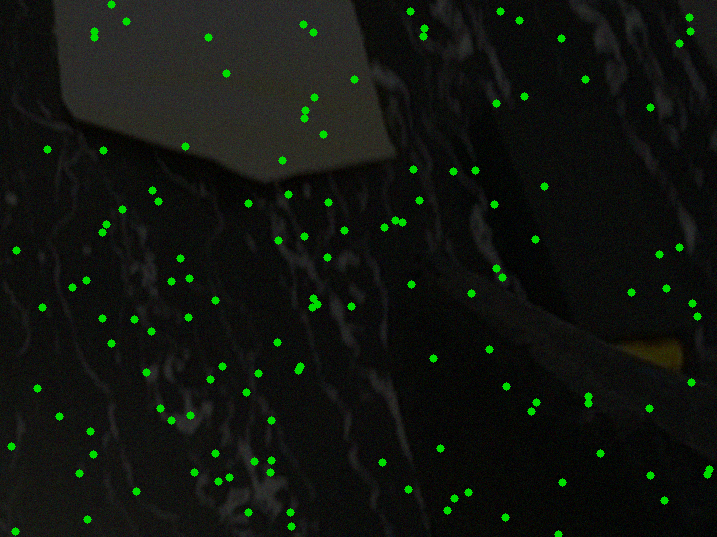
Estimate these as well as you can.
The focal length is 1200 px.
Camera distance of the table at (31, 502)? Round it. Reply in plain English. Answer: That's 56 cm.
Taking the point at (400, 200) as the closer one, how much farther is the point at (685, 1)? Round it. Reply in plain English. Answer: The point at (685, 1) sits 27 cm further back.
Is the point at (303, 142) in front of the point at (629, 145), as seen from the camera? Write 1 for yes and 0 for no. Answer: 1
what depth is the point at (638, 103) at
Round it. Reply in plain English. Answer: Estimated at 94 cm.
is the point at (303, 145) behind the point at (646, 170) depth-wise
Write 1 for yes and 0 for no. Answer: 0
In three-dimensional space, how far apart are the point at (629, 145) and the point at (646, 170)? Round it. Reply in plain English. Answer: 2 cm or so.
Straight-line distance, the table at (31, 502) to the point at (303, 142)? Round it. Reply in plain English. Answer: About 29 cm.
